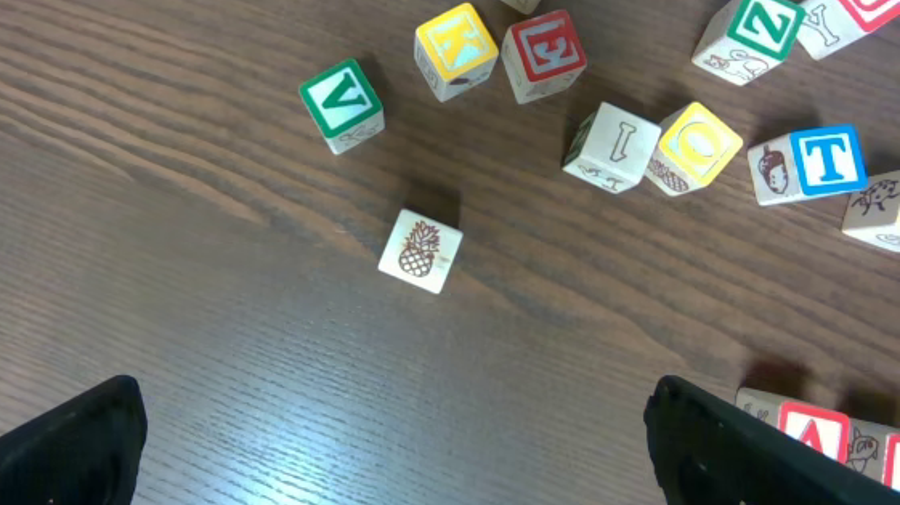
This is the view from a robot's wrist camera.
Question: If the yellow cube at [698, 145] is to end up where the block at [456, 48] is now, must it go right or left in the camera view?
Answer: left

Question: Which side of the block at [456, 48], left or right from the camera's view, can a gripper come in from sideways with no risk of bumping the yellow cube at [698, 145]?
Answer: left

